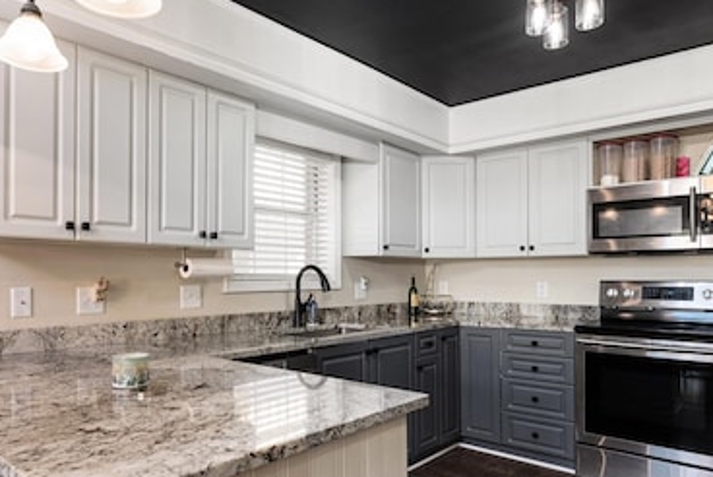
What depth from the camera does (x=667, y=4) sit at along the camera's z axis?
2.89 m

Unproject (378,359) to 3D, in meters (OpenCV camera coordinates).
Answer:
(0.12, 0.73, 3.18)

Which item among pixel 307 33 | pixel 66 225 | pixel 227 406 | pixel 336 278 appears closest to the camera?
pixel 227 406

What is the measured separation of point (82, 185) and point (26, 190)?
0.74 feet

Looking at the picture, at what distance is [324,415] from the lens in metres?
1.15

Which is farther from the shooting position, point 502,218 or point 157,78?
point 502,218

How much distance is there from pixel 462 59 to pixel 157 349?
2.41 metres

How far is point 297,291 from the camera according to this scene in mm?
3355

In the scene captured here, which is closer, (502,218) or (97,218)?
(97,218)

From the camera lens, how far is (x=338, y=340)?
2.90 meters

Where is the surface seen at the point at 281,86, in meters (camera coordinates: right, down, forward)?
(-0.40, -0.77, 2.86)

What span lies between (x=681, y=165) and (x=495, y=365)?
168cm

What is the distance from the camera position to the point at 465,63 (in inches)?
137

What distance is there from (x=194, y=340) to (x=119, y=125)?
3.72 feet

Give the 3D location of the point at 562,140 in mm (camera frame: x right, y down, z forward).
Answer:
(1383, -643, 3995)

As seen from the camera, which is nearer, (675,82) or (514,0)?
(514,0)

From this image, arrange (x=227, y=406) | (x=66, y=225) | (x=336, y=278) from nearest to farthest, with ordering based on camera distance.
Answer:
1. (x=227, y=406)
2. (x=66, y=225)
3. (x=336, y=278)

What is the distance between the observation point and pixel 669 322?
3630mm

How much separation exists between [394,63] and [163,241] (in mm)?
1831

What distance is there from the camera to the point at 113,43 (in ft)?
7.17

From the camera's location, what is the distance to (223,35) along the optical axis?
100 inches

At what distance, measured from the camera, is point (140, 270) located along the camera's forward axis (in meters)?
2.63

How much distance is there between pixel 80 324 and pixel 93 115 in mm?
930
